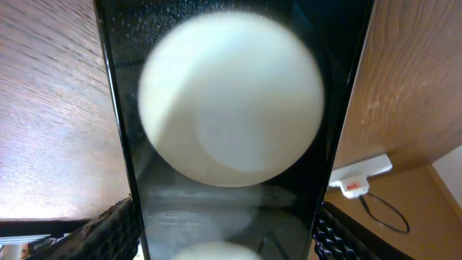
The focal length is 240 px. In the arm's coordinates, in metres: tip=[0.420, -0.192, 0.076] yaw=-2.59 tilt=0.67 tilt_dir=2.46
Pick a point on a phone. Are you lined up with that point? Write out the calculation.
Phone: at (257, 217)
Where the gripper would land if lowered straight down: (228, 213)
Offset right in the image ≈ 0.010 m
Offset up in the image ≈ 0.003 m
Image right, in the arm's axes = (cos(yaw), sin(yaw)) = (cos(-2.59), sin(-2.59)) = (-0.852, -0.524)
Image up, in the arm's axes = (-sin(yaw), cos(yaw)) = (0.524, -0.852)
Move = offset right · image right + offset up · image up = 0.010 · (-0.852, -0.524) + 0.003 · (0.524, -0.852) = (-0.007, -0.008) m
Target = tip + move = (0.420, -0.192) + (-0.007, -0.008) = (0.413, -0.200) m
Length of the move = √((-0.007)² + (-0.008)²) = 0.011 m
Lined up (within 0.02 m)? 0.011 < 0.02, so yes
